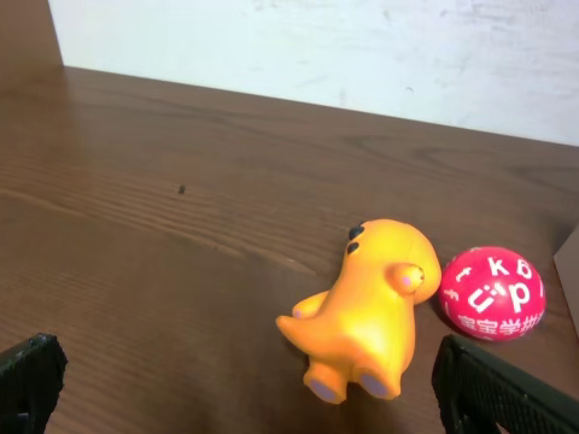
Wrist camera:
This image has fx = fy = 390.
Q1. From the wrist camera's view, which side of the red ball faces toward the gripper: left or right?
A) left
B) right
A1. A) left

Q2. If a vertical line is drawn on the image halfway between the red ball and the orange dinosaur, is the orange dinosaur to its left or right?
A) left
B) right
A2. A) left

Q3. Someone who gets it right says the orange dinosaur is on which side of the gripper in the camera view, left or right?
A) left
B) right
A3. B) right

